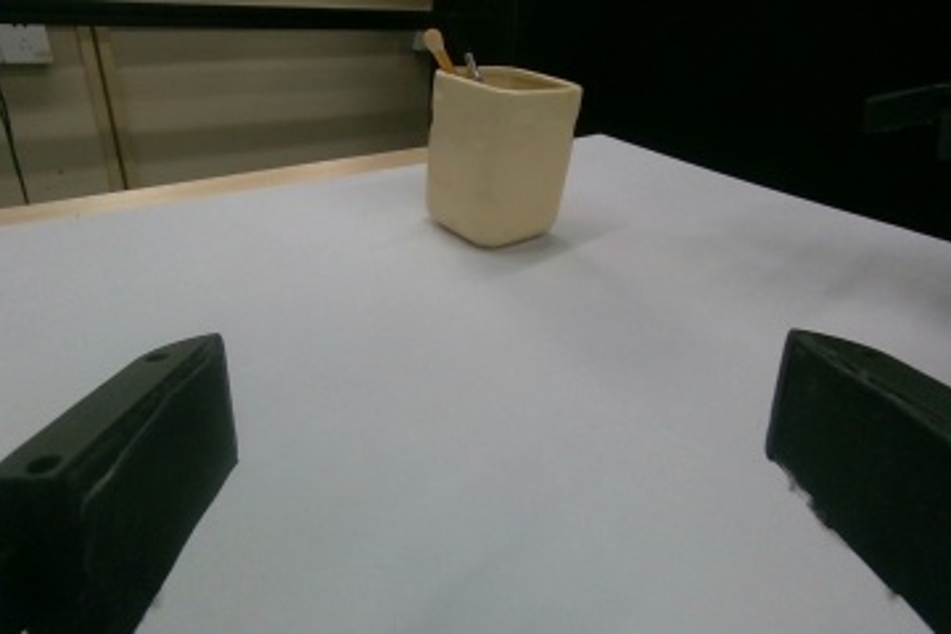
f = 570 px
Prompt: Set the gripper width for the cream square cup: how wide is it?
Response: I'd say 10.1 cm.

Prompt: How far does the cream square cup lie from the point of view of this shot?
Response: 35.9 cm or so.

